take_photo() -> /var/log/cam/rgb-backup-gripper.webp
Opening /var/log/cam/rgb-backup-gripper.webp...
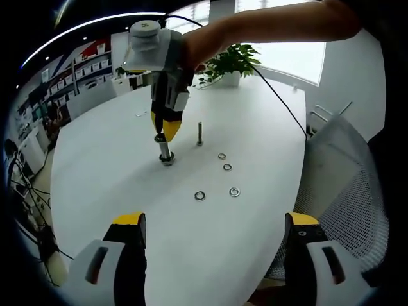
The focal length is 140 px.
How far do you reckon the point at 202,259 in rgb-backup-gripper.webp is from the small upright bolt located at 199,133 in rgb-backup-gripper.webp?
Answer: 10.3in
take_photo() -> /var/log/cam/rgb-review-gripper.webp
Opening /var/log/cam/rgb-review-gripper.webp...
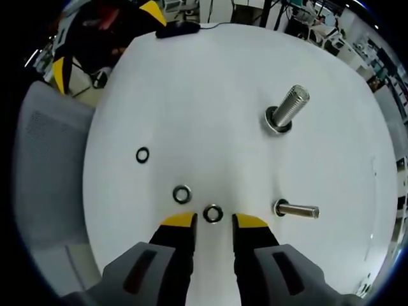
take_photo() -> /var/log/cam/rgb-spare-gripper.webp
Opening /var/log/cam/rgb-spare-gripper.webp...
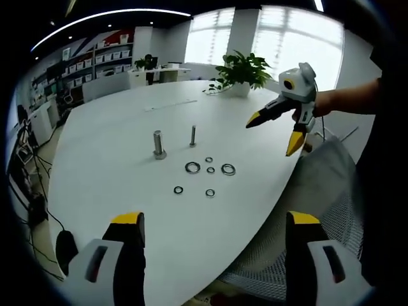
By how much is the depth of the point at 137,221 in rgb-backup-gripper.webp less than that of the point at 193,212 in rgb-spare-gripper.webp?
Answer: 5.2in
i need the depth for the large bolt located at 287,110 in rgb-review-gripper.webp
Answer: 4.2in
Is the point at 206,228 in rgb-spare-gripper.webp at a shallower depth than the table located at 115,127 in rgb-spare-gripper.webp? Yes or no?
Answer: yes
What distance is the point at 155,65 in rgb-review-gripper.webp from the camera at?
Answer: 7.2in
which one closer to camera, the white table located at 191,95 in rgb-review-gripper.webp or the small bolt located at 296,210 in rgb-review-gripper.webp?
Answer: the small bolt
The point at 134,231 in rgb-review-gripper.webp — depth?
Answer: 4.6in
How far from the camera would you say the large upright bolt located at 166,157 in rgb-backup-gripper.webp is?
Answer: 10.9in
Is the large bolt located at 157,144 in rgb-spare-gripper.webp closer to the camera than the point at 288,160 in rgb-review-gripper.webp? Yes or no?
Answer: no
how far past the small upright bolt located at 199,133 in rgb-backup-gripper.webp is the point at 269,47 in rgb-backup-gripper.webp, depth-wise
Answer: 49.2in
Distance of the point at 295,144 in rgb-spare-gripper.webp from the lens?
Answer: 8.2in
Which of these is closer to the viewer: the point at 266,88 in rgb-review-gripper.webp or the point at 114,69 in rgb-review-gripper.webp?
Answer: the point at 266,88 in rgb-review-gripper.webp
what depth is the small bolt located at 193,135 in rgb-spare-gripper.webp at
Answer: 13.6in
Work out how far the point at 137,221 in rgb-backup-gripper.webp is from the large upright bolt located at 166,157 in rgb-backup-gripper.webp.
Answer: 7.7in
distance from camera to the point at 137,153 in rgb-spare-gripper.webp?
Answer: 12.1in
